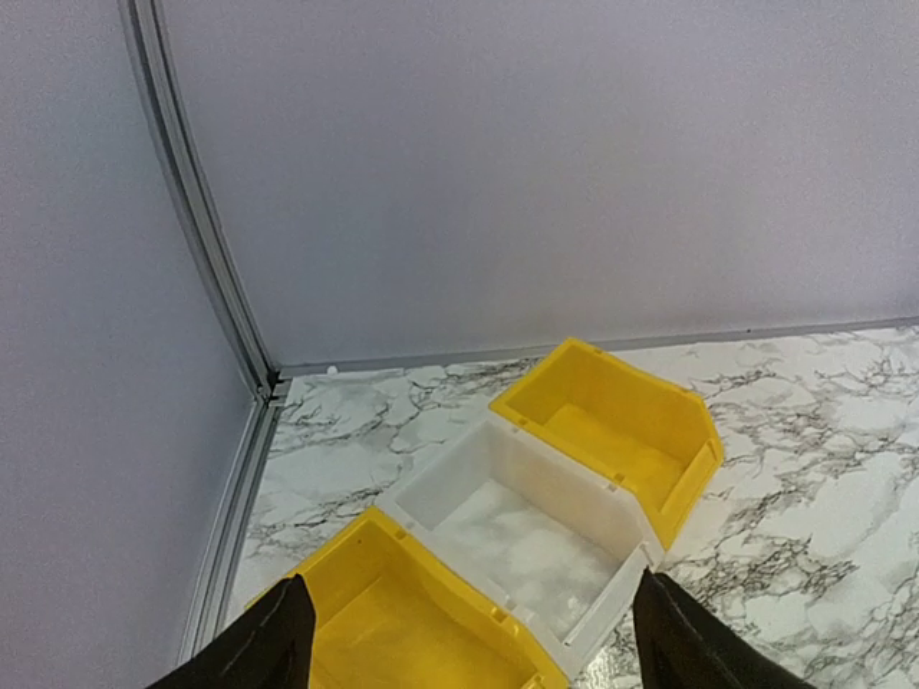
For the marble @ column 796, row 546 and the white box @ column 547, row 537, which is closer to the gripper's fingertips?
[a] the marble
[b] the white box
b
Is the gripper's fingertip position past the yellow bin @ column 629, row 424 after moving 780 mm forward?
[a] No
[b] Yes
b
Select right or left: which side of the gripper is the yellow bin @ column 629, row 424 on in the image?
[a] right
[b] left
a
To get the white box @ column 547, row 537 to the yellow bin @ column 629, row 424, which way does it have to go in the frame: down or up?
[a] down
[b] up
b
